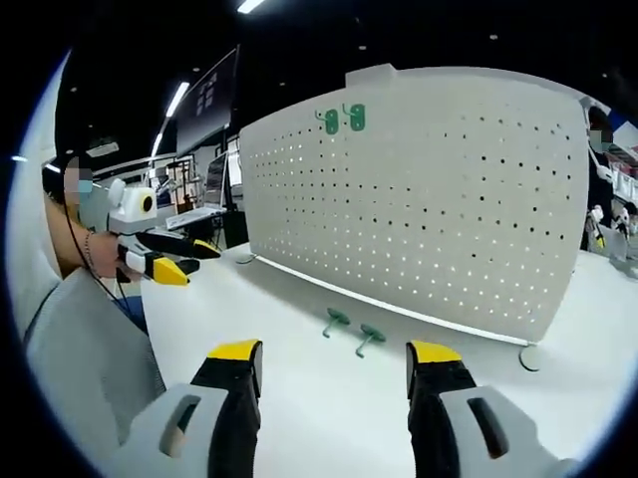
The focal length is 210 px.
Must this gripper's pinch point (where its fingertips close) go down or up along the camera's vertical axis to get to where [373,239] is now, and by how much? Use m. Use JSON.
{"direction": "up", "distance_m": 0.064}

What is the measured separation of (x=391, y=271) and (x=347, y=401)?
20.8 cm

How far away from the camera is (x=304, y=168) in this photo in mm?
376

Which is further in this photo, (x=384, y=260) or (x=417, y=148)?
(x=384, y=260)

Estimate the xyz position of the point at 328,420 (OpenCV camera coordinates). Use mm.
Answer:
(-2, 183, 164)

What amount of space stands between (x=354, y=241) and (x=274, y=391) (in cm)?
26.1

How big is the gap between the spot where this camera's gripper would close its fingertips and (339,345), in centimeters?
17.4

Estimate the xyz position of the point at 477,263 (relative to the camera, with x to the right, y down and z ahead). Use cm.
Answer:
(19.7, 2.5, 23.5)

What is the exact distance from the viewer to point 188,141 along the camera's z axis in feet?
2.432

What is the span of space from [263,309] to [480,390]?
0.367m

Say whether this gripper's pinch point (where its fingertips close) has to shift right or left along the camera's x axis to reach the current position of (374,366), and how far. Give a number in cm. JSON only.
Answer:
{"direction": "right", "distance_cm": 4.5}

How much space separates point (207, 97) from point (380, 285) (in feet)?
3.043

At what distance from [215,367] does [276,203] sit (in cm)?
42.4

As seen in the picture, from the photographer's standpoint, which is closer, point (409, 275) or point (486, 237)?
point (486, 237)

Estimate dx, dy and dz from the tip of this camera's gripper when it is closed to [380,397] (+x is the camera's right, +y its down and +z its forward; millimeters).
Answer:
(45, 118, 61)

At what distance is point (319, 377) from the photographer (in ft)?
0.729

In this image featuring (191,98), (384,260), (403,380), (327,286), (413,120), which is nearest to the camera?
(403,380)

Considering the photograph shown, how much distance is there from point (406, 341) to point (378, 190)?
0.226 m

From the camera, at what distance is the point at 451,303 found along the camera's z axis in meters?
0.273

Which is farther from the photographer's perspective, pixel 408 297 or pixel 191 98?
pixel 191 98

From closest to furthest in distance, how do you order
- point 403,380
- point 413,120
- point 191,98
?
point 403,380, point 413,120, point 191,98

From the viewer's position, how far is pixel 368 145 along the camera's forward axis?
287 mm

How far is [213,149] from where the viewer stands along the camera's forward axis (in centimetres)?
437.0

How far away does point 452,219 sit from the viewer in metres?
0.244

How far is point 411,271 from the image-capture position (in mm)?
305

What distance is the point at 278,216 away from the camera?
1.531 ft

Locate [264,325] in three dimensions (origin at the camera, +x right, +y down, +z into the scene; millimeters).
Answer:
(-109, 132, 319)
